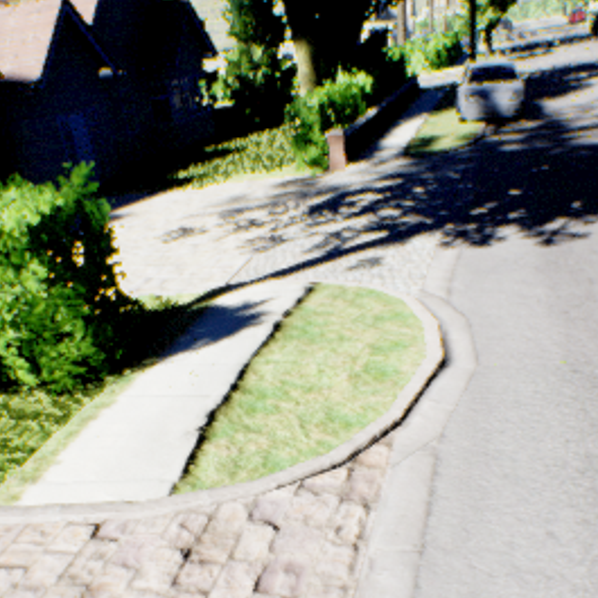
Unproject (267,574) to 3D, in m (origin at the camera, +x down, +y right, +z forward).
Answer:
(1.84, -0.21, 4.55)

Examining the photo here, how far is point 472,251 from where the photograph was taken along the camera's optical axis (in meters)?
11.3

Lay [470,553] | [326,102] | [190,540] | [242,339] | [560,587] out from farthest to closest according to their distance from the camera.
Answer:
[326,102] > [242,339] > [190,540] > [470,553] > [560,587]

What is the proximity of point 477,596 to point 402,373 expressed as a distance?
10.7ft

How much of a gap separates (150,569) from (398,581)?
5.66 feet

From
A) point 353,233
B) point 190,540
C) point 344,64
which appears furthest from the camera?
point 344,64

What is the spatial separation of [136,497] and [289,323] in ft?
12.8

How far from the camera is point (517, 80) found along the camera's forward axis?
24.7 metres

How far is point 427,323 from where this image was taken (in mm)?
8457

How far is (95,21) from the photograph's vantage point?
2774 centimetres

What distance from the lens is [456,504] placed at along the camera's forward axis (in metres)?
5.11

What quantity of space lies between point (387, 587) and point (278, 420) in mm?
2500

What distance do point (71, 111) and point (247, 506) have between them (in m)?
21.2

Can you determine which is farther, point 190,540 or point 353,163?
point 353,163

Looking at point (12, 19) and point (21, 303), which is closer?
point (21, 303)

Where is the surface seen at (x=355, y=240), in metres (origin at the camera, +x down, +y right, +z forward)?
(-0.88, 0.93, 12.77)

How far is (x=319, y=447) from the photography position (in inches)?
236

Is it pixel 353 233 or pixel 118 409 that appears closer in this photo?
pixel 118 409

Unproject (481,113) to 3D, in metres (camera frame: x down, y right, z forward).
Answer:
(-5.29, 5.47, 23.84)

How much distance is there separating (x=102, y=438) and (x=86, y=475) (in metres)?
0.66

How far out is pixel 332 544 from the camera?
479cm

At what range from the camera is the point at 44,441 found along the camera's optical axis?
6936 millimetres

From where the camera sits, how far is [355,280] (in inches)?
419
